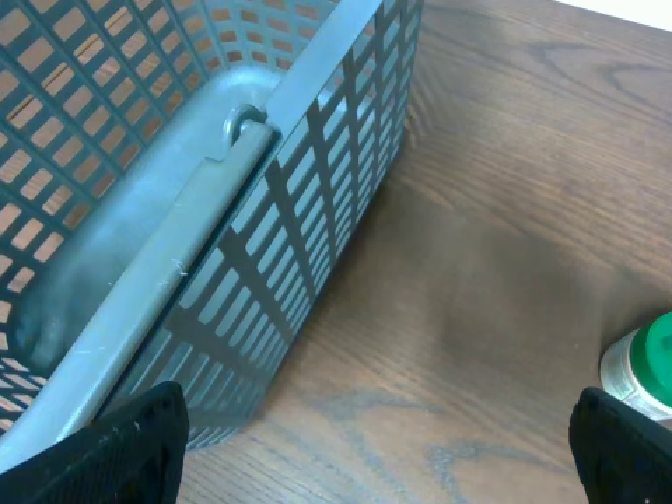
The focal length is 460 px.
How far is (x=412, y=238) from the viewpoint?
0.43 m

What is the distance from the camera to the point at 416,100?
50.8 cm

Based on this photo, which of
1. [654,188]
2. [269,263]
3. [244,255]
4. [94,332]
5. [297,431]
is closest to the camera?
[94,332]

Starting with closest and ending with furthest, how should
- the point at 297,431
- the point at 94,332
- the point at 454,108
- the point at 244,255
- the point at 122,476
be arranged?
the point at 122,476 → the point at 94,332 → the point at 244,255 → the point at 297,431 → the point at 454,108

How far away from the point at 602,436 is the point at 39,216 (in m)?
0.47

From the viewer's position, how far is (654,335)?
287mm

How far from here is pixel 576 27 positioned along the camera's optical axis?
1.730 feet

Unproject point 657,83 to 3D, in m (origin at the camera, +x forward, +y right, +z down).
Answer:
(0.476, 0.362, -0.191)

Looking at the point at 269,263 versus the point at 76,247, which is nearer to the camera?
the point at 269,263

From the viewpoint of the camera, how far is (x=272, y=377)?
0.36m

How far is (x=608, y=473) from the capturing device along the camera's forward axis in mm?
77

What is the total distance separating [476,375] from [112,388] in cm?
30.9

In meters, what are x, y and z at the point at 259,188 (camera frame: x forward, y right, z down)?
(0.191, -0.031, -0.026)

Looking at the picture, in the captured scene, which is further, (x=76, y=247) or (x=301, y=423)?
(x=76, y=247)

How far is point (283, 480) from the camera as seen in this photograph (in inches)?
14.17

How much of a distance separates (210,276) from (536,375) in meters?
0.30

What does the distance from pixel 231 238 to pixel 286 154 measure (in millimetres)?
44

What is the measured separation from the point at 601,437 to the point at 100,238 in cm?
45.9

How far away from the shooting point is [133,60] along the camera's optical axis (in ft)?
1.38

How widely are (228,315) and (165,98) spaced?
0.34 metres

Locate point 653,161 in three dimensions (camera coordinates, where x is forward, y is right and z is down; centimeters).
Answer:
(43.5, 32.5, -9.3)

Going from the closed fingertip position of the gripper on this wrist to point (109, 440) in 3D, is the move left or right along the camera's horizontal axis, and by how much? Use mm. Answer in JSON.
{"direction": "left", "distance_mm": 43}

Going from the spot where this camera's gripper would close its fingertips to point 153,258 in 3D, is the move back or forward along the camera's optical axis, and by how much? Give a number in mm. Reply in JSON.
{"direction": "forward", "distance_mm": 47}

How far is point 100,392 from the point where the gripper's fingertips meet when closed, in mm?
79

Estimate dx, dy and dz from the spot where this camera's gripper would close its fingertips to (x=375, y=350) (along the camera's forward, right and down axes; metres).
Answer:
(0.298, 0.027, 0.052)

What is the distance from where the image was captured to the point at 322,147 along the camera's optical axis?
0.24 meters

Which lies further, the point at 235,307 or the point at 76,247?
the point at 76,247
